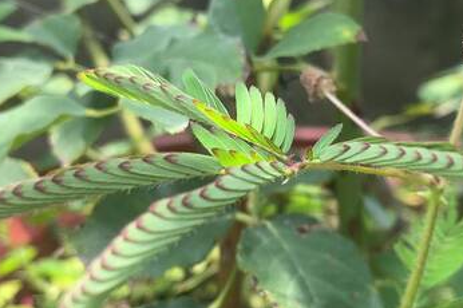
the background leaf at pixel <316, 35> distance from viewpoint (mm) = 294
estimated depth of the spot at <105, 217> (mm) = 291
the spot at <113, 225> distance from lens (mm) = 290
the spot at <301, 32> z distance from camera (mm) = 299
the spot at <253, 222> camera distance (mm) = 298
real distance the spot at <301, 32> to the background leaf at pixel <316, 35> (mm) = 6
